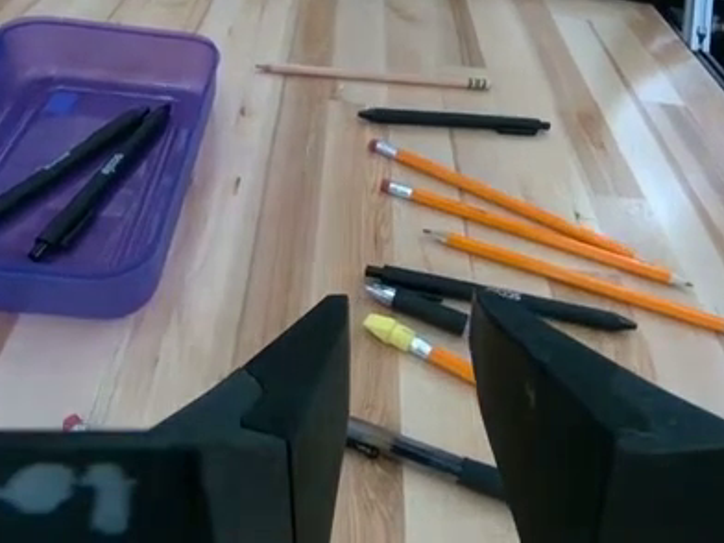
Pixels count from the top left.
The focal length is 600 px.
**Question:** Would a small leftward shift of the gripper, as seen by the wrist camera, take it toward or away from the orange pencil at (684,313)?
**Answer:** away from

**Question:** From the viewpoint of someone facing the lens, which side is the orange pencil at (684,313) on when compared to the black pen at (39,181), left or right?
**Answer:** left

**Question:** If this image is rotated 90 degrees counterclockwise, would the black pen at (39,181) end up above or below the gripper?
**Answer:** below

